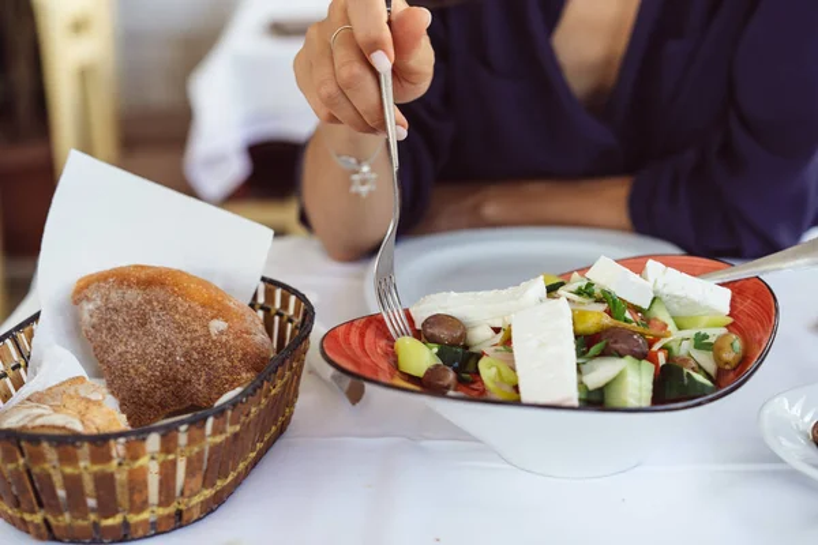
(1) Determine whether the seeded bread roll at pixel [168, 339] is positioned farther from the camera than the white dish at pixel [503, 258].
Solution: No.
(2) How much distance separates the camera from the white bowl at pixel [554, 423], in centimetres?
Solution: 65.2 cm.
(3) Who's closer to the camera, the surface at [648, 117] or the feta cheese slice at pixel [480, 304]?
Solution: The feta cheese slice at pixel [480, 304].
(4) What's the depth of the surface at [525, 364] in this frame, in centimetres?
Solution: 65.8 cm.
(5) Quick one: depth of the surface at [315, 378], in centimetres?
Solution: 82.0 cm.
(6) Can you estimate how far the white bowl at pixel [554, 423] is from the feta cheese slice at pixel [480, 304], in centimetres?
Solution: 10.6 cm.
